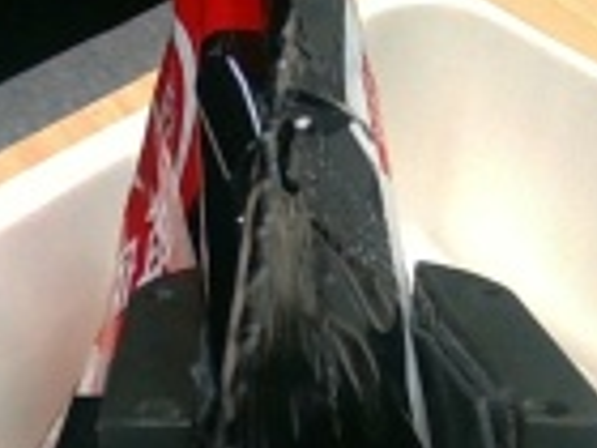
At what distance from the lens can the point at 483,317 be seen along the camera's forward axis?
8.9 cm

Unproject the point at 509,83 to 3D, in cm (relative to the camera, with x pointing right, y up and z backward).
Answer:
(5.5, 3.6, -25.0)

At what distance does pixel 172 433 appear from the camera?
7.4 centimetres

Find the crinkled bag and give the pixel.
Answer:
(270, 104)

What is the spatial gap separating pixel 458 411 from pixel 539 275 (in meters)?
0.205

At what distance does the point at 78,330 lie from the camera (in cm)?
24.7

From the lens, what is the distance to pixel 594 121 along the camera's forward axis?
233 millimetres

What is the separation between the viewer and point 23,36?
129.6 cm

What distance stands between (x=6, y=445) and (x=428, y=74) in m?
0.158

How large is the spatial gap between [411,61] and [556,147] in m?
0.046

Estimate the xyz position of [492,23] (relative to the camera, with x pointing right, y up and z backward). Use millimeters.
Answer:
(49, 51, -245)

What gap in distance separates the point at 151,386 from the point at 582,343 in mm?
215

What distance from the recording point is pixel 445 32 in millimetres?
255

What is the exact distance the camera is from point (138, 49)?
1382 mm

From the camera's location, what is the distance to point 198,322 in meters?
0.093
